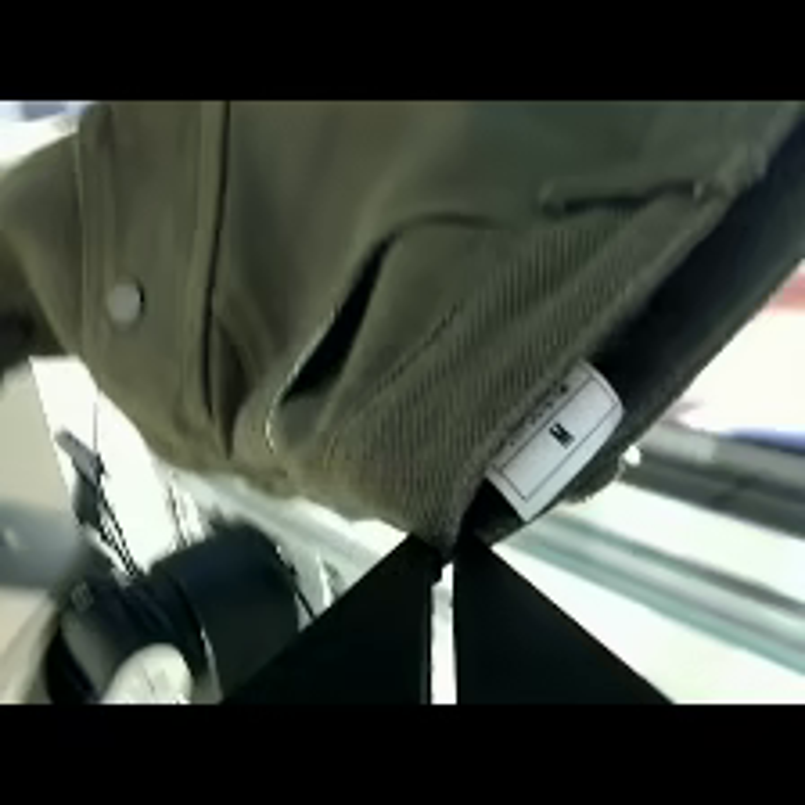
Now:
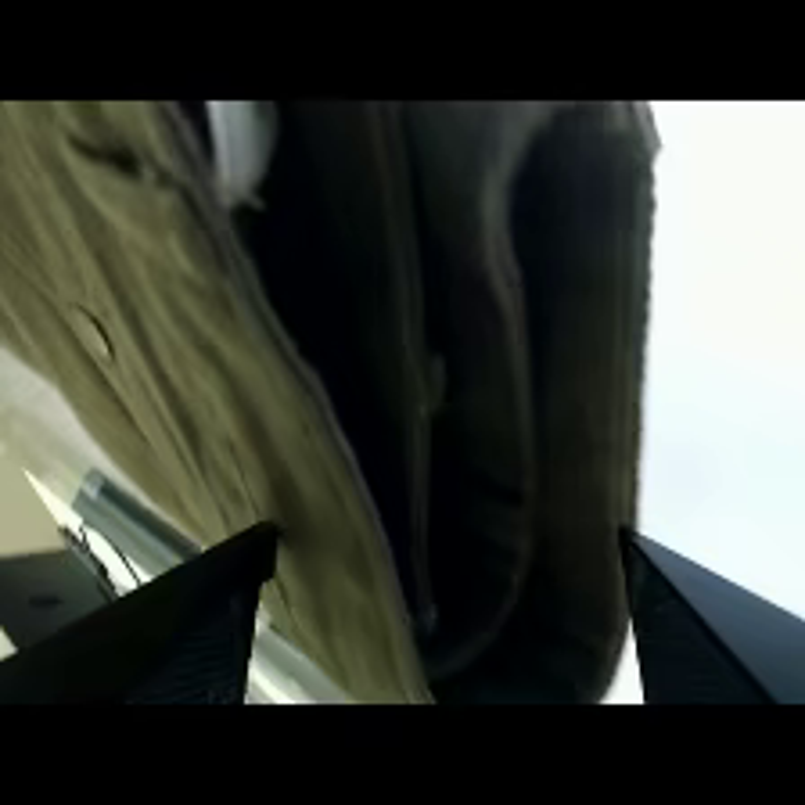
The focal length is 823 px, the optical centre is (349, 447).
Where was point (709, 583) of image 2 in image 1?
on the gripper
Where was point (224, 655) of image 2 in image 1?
on the gripper
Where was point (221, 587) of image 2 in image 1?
on the gripper
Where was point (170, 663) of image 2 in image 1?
on the gripper
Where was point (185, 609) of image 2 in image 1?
on the gripper
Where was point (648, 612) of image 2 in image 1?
on the gripper
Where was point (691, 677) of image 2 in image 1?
on the gripper
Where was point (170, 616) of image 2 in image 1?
on the gripper
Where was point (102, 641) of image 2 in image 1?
on the gripper
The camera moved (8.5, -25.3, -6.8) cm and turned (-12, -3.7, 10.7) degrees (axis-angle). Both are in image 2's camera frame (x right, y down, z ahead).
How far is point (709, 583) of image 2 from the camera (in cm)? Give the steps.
In image 1: it moves with the camera, so can't triangulate
Depth by eye ~ 13.6 cm
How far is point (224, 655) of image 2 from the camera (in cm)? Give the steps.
In image 1: it moves with the camera, so can't triangulate
Depth by eye ~ 14.3 cm
